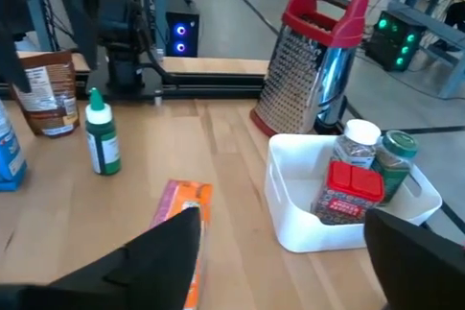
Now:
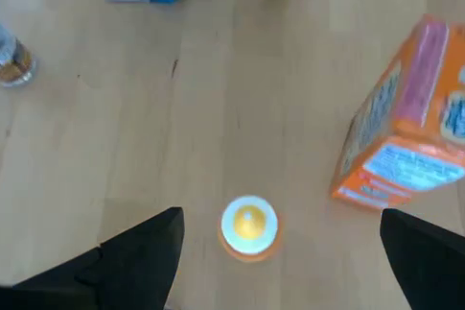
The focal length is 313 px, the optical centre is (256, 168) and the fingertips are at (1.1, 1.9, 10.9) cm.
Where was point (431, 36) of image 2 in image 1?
[170, 189]
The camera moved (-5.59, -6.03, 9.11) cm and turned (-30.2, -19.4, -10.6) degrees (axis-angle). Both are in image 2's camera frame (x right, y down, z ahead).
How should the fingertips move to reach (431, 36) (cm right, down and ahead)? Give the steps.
Same point in image 1: (170, 189)
Lens distortion: small
Without the rotation = (170, 189) rotated by (30.2, 19.4, 10.6) degrees = (290, 7)
Shift in x = 290 − 431 = -141 px
Pixels from centre = 290 − 256 = 34 px
Depth = (focal length × move right − pixels from centre × move ahead) / shift = (313 × (-5.59) − 34 × 9.11) / (-141) = (-1749.67 − 309.74) / (-141) = -2059.41 / (-141) = 14.6 cm
Right of the camera = (x − centre x) × depth / focal length = (431 − 256) × 14.6 / 313 = 8.2 cm
Down from the camera = (y − centre y) × depth / focal length = (36 − 168) × 14.6 / 313 = -6.2 cm
From the fingertips = (right, down, depth) − fingertips = (8.2, -6.2, 14.6) − (1.1, 1.9, 10.9) = (7.1, -8.1, 3.7) cm
Between the fingers? no
